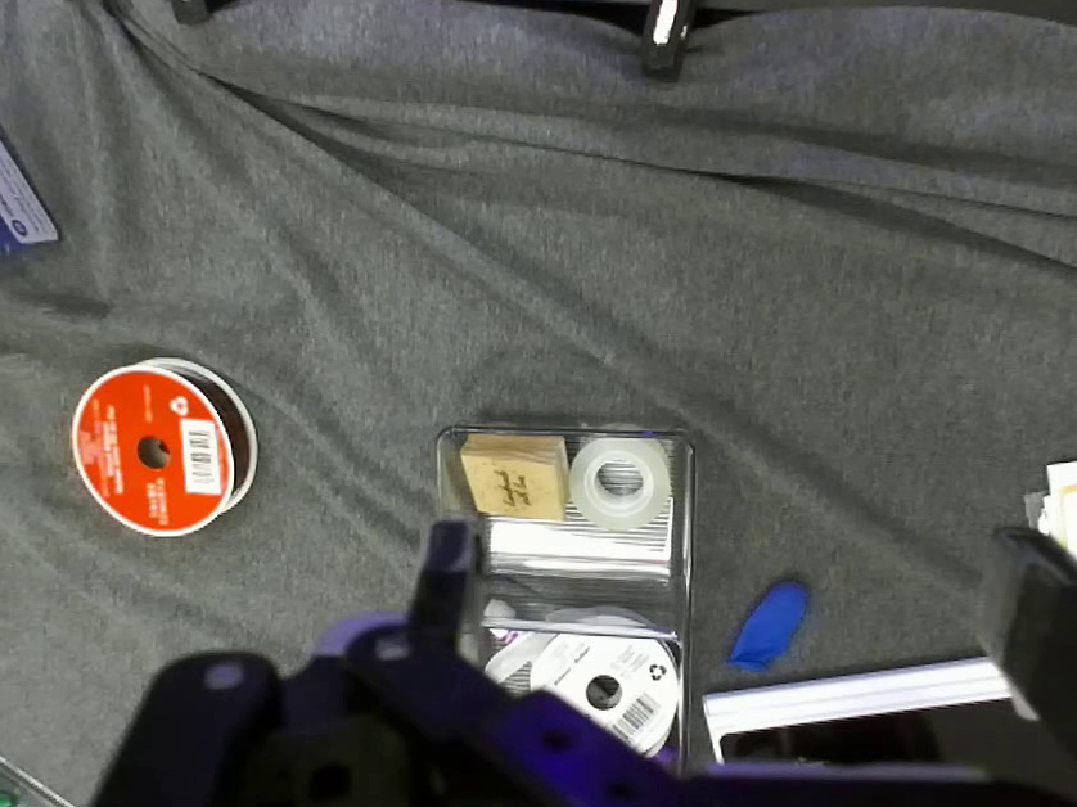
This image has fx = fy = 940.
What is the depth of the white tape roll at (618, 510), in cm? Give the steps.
Physical size ≈ 5.3 cm
Edge pixels: (571, 484), (670, 484)
Apparent size = 670 − 571 = 99 px
Depth = focal length × physical size ÷ apparent size = 940 × 5.3 ÷ 99 = 50.3 cm
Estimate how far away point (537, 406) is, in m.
0.518
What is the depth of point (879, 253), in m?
0.465
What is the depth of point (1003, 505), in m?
0.492
